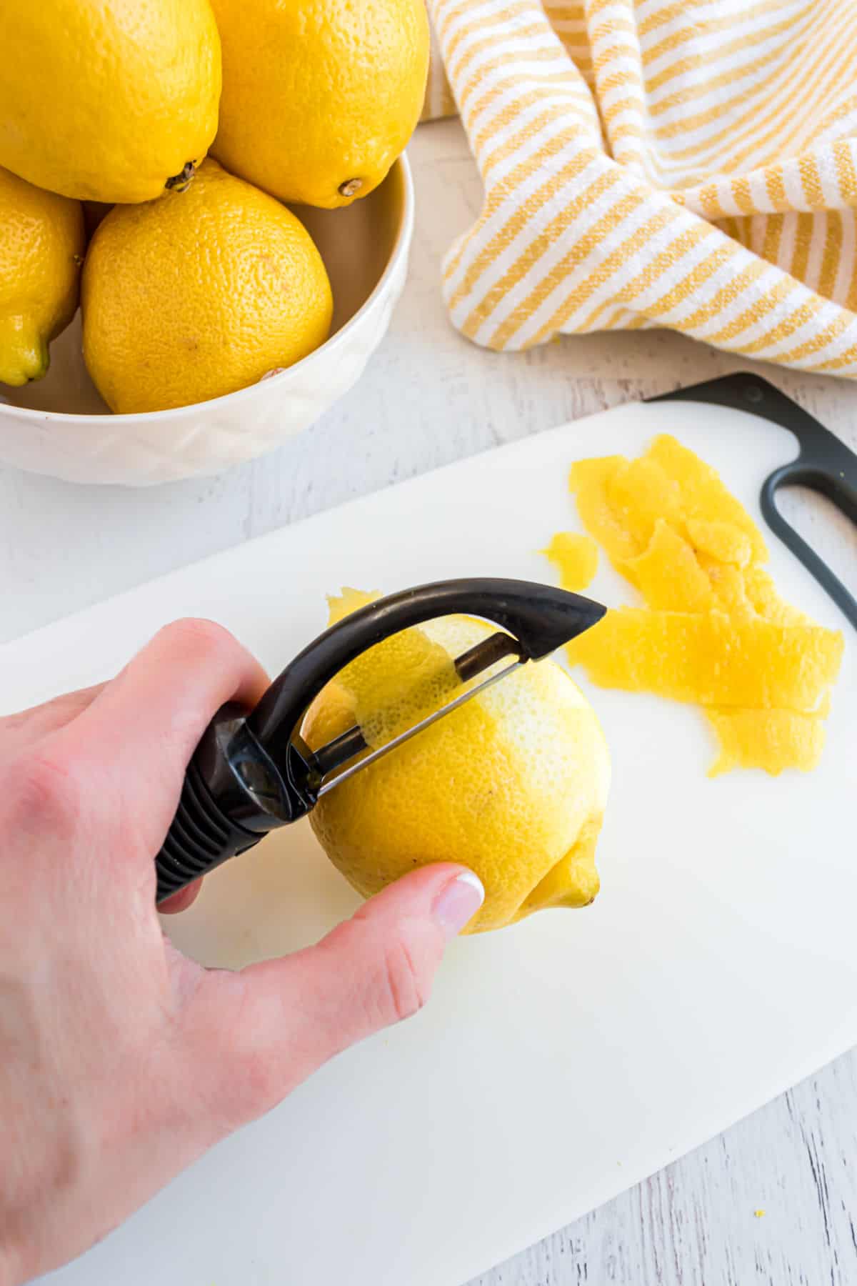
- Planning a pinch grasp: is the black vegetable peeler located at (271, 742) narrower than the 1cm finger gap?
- no
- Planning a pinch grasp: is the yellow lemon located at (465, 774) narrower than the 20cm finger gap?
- yes
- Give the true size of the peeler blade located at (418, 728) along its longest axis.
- 5.6cm
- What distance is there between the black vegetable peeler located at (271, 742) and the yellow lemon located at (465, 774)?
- 4.7cm
